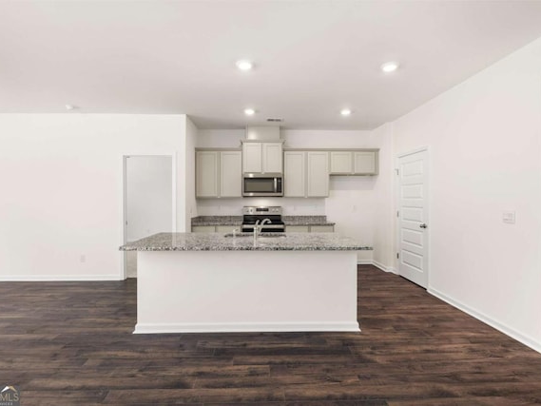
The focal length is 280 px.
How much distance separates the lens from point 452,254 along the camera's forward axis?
3.52m

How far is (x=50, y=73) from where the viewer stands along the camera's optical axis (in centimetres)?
294

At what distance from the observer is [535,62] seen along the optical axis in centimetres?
249

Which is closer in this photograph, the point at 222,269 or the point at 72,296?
the point at 222,269

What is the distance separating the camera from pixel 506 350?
8.06ft

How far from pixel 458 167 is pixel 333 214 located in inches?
99.7

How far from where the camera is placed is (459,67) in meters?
2.94

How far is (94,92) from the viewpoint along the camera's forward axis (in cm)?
348

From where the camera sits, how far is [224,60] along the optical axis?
106 inches

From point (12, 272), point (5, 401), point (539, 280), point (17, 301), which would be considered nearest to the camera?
point (5, 401)

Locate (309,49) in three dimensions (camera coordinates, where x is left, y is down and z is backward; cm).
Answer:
(-35, -138, -253)

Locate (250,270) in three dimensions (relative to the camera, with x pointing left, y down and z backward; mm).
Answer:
(203, 673, -2771)

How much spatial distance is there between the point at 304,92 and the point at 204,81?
1.25 metres

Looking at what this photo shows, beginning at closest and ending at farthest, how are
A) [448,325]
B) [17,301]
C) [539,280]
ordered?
[539,280] < [448,325] < [17,301]

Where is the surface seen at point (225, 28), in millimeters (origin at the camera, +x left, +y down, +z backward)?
(358, -1387, -2204)

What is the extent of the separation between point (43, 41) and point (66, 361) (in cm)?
269

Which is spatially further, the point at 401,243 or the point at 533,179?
the point at 401,243

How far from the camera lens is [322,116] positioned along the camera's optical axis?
4654 millimetres

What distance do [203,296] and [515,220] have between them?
3.05 m

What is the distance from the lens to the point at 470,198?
127 inches

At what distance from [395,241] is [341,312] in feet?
8.64

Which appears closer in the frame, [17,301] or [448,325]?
[448,325]

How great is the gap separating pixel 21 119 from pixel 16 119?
0.24 ft
